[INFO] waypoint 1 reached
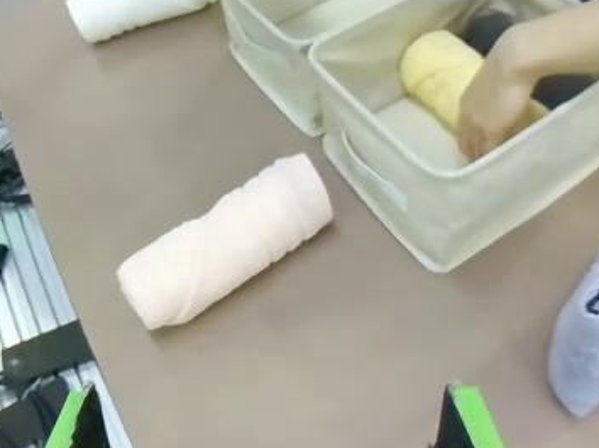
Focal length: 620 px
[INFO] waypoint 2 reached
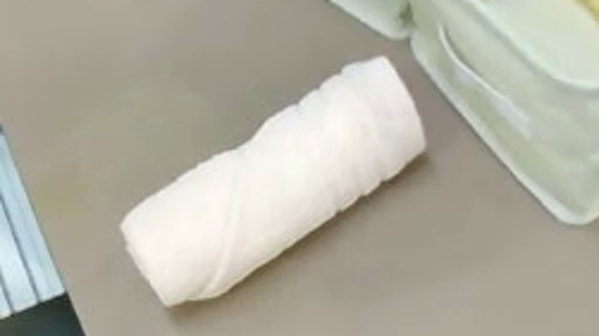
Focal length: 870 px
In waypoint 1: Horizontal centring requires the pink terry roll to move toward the right.
